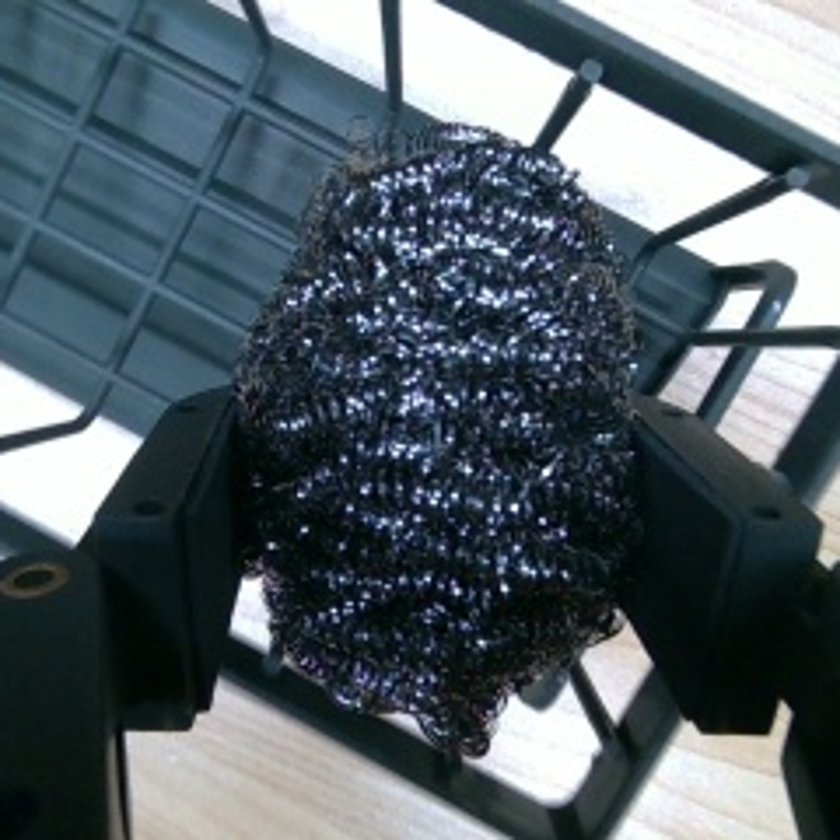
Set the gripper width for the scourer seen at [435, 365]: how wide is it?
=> ~4.0 centimeters.
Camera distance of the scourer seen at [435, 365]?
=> ~7.0 centimeters.
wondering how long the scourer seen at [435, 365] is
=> ~6.2 centimeters.
